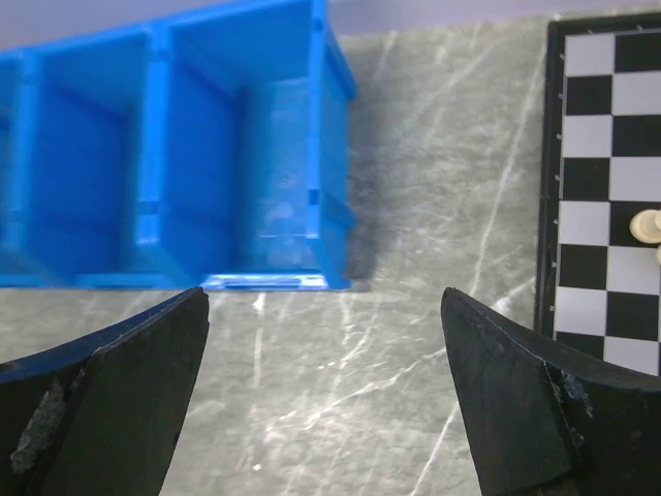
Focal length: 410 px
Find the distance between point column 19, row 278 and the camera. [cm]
I'd estimate 42.2 centimetres.
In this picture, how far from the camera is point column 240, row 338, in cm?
Roughly 42.0 centimetres from the viewpoint.
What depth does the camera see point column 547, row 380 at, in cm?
Roughly 7.3 centimetres.
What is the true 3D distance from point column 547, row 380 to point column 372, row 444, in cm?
Somewhere around 33.9 centimetres.
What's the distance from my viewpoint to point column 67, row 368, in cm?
7.5 centimetres or so.
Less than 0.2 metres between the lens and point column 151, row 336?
yes
